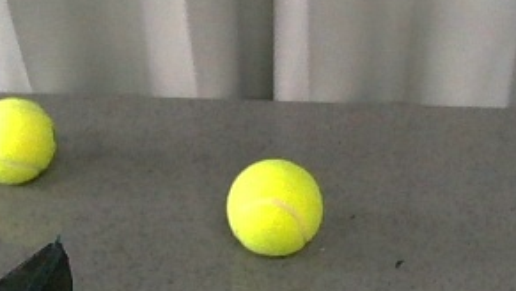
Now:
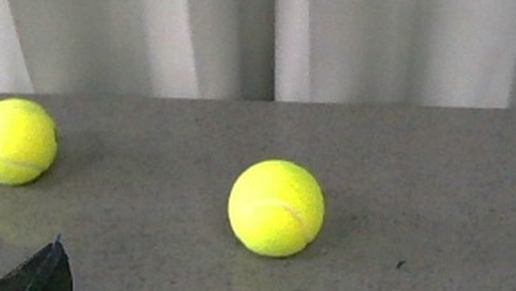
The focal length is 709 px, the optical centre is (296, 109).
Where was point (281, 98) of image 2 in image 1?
[280, 97]
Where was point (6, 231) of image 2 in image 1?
[4, 231]
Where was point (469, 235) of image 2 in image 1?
[468, 234]
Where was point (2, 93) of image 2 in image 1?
[1, 92]
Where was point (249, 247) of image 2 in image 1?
[247, 246]
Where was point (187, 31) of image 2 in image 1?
[185, 30]
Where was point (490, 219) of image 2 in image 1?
[489, 218]
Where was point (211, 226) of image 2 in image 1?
[210, 225]
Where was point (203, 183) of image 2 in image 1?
[201, 182]
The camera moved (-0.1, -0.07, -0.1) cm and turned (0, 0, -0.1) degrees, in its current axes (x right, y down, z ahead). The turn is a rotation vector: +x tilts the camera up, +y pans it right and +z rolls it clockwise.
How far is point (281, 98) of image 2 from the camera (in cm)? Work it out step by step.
Match in image 1: (280, 97)
Lens distortion: small
With the camera's turn undone = (280, 97) rotated by (0, 0, 0.1) degrees = (280, 97)
Parallax in x = 280 − 281 = -1 px, too small to triangulate
Depth by eye ≈ 72.0 cm
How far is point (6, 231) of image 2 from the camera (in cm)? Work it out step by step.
Match in image 1: (4, 231)
Lens distortion: small
With the camera's turn undone = (4, 231) rotated by (0, 0, 0.1) degrees = (4, 230)
Parallax in x = 4 − 6 = -2 px, too small to triangulate
Depth by eye ≈ 53.2 cm
